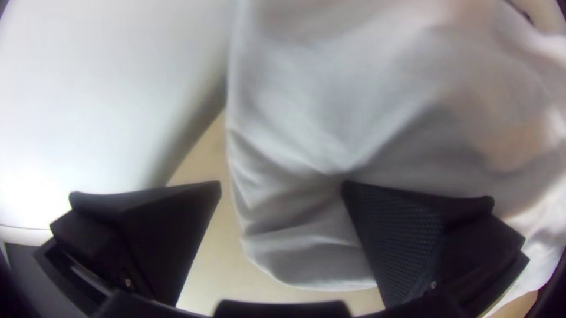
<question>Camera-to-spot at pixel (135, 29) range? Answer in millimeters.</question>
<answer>252mm</answer>
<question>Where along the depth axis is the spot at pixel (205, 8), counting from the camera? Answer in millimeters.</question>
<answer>311mm</answer>
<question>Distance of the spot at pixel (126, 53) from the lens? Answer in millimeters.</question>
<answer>274mm</answer>
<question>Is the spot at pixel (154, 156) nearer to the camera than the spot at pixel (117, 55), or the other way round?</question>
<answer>the spot at pixel (117, 55)</answer>
